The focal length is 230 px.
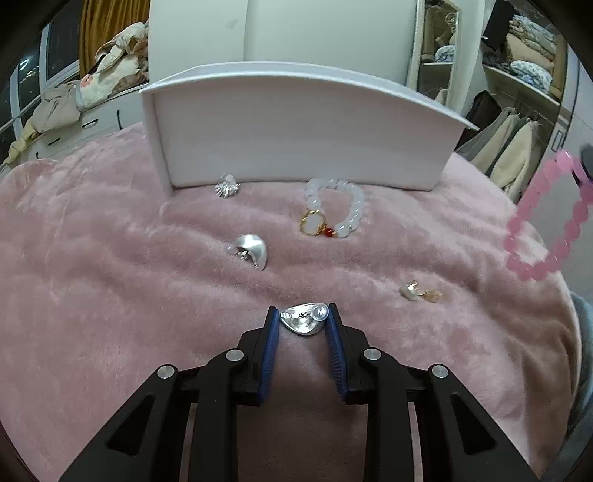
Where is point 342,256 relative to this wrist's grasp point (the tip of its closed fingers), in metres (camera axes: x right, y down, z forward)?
(0.029, -0.035, 0.016)

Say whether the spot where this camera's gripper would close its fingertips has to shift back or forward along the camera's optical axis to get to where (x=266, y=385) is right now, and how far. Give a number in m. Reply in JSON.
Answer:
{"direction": "back", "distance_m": 0.057}

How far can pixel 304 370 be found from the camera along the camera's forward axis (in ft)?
0.331

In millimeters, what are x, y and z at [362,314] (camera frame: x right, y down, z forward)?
(36, 33, 122)

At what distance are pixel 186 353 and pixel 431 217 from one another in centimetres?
21.7

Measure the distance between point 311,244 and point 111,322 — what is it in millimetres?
140

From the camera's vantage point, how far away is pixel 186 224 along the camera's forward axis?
0.149 meters

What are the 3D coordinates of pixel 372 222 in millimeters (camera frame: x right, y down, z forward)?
(56, -25, 165)

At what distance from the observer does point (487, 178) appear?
0.269 metres

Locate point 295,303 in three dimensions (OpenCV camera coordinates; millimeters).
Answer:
(-1, 27, 124)

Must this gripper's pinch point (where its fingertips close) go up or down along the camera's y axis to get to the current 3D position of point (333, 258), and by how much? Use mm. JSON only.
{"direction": "up", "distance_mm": 33}

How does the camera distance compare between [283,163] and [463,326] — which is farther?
[283,163]

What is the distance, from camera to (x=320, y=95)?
129 mm

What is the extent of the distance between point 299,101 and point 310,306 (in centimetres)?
13.5

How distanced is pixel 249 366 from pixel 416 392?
0.061 m

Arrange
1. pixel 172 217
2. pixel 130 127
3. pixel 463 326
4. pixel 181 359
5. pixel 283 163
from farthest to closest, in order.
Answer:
pixel 130 127, pixel 283 163, pixel 172 217, pixel 463 326, pixel 181 359

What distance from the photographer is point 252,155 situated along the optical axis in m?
0.165

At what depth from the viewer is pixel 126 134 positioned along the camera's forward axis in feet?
0.879

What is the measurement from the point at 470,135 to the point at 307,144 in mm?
1646

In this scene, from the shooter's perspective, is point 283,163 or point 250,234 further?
point 283,163

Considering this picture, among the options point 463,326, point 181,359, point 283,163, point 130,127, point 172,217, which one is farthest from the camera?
point 130,127

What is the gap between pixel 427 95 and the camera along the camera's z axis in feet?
4.558

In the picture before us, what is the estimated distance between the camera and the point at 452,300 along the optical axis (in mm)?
131

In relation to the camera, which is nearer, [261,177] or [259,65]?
[261,177]

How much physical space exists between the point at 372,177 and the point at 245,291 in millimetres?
156

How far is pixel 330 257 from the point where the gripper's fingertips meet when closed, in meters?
0.042

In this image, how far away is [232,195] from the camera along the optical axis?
17.2 centimetres
